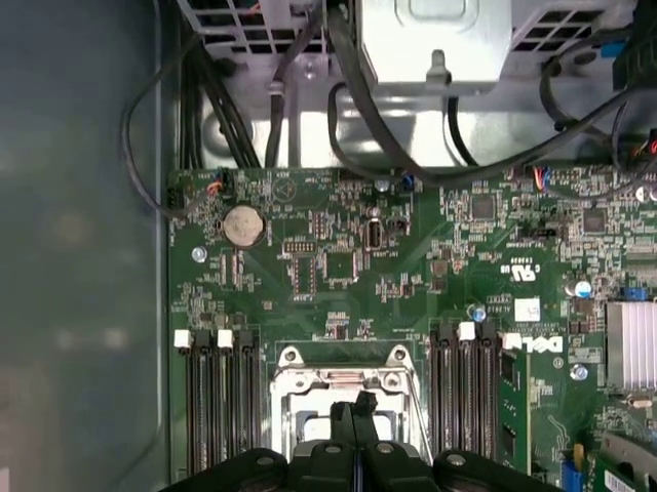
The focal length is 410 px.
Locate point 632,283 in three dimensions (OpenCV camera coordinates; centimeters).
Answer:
(16.0, 1.7, 21.1)

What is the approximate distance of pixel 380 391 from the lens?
0.663 ft

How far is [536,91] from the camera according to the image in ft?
0.740

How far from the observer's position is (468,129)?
22.4 cm

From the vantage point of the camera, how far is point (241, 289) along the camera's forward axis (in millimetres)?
211

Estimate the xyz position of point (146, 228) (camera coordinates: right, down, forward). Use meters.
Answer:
(-0.086, -0.011, 0.192)

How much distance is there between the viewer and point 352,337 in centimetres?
21.0

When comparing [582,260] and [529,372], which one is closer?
[529,372]

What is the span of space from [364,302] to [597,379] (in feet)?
0.422

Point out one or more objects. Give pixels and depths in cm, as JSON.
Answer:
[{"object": "motherboard", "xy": [339, 267], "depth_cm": 21.1}]

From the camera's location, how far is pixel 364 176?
0.212m

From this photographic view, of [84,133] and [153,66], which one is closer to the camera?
[84,133]

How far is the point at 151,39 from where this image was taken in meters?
0.197

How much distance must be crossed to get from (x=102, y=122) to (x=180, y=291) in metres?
0.091

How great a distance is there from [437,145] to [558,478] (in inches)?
7.39

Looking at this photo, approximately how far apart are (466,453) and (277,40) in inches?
7.81

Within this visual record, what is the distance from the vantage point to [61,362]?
12.8 centimetres
